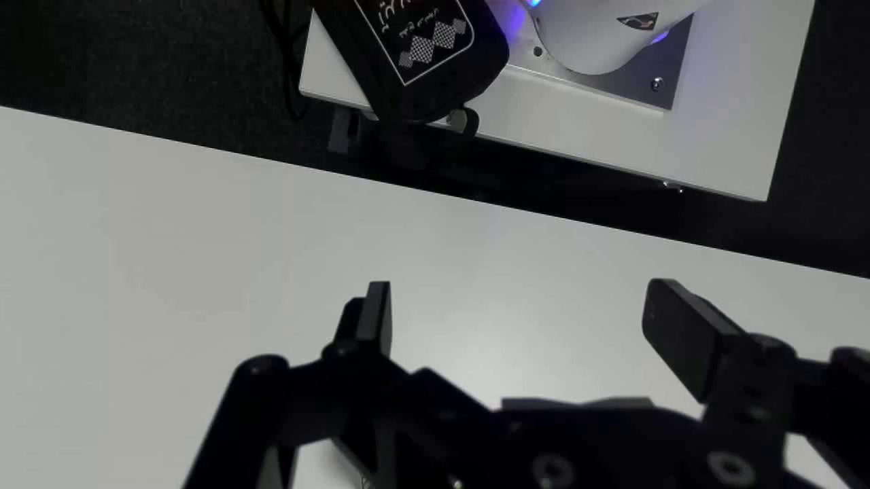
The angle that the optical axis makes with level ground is 79°.
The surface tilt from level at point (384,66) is 24°.
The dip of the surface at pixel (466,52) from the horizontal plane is 7°.
